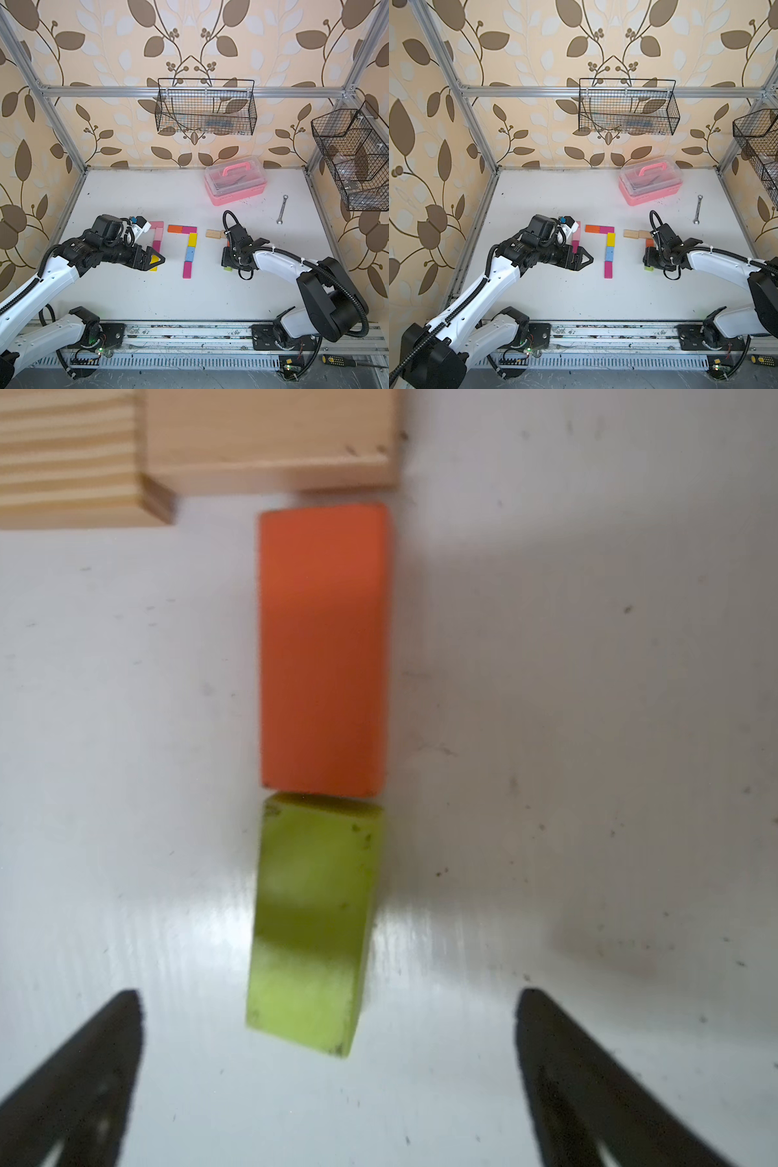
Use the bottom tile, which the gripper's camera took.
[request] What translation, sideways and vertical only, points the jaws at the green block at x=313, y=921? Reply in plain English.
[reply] It needs 0.4 centimetres to the left and 0.4 centimetres up.
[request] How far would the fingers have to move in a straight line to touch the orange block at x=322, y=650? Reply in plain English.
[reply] 7.8 centimetres in a straight line.
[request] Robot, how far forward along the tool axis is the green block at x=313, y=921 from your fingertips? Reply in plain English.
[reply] Still 2.3 centimetres.
